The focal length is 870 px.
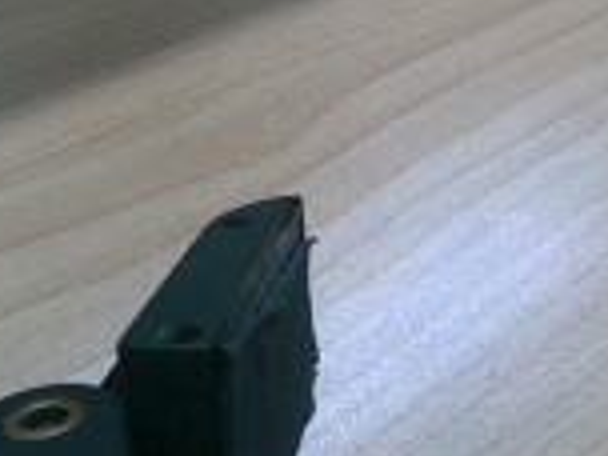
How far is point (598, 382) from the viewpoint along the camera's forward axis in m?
0.16

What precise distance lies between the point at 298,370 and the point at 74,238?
0.08 meters

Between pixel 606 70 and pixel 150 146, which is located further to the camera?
pixel 606 70

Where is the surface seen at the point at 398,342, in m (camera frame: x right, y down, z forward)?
(0.018, 0.021, 0.162)

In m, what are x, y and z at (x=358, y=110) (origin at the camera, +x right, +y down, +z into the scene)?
(0.012, -0.025, 0.191)

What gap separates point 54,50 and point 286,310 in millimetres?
116

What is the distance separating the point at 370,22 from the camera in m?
0.21

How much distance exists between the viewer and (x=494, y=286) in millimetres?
171

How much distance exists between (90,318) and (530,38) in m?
0.12

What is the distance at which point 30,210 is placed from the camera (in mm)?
172

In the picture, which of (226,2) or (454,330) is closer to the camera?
(454,330)

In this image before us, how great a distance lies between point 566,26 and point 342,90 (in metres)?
0.06

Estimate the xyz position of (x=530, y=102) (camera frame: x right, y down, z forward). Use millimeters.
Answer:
(52, -29, 198)

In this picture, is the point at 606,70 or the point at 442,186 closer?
the point at 442,186

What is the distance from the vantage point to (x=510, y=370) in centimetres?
16.1

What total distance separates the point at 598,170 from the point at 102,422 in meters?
0.14

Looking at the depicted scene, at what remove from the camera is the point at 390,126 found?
190 mm

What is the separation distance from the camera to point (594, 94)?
0.660ft

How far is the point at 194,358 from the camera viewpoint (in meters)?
0.08

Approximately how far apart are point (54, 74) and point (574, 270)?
0.371 ft

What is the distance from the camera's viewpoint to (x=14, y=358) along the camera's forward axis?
6.15 inches
